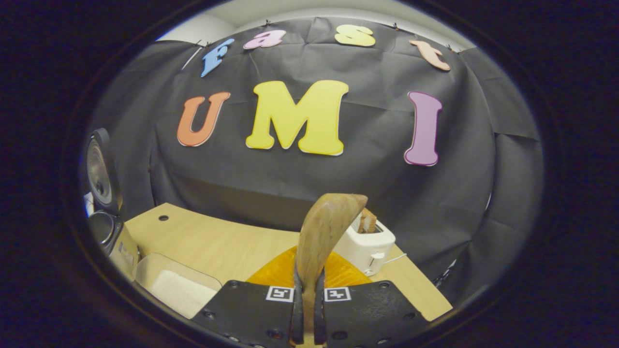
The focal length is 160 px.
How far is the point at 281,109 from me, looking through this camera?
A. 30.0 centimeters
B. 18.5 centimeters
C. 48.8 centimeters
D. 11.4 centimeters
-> C
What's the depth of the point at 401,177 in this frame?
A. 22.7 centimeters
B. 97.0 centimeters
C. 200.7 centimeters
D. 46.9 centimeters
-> D
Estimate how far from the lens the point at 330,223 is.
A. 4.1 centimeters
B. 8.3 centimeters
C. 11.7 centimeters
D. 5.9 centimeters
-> B
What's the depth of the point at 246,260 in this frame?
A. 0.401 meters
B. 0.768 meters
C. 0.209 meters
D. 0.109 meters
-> A
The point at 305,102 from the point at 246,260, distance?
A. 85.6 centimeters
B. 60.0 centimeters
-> B
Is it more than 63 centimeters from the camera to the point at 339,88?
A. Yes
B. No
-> B
